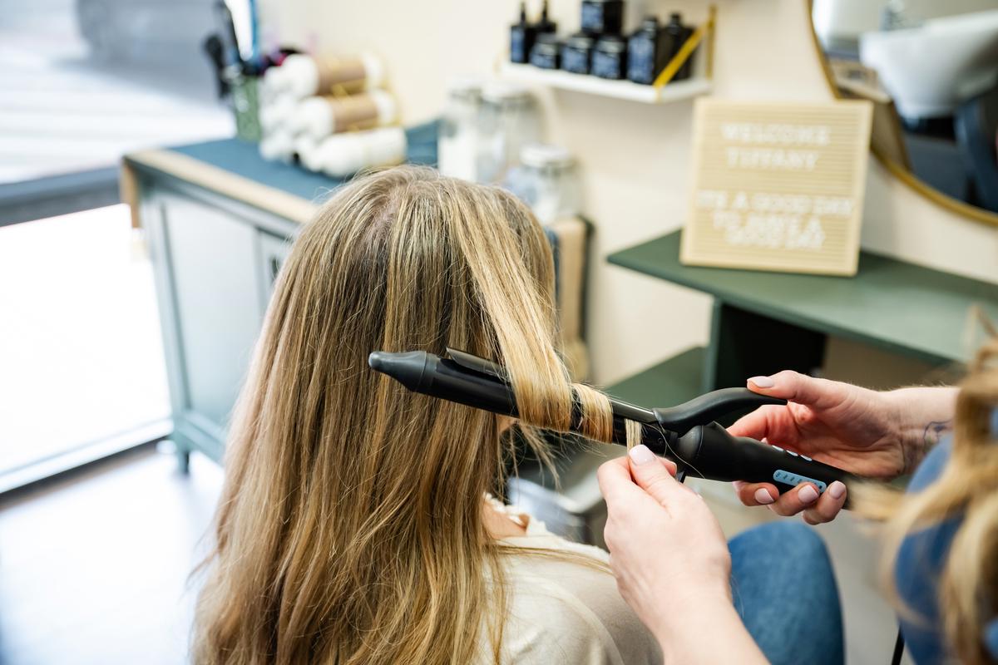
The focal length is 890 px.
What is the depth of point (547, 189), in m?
2.07
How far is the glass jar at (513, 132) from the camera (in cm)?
215.2
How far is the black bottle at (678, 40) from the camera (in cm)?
177.1
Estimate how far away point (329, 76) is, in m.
2.33
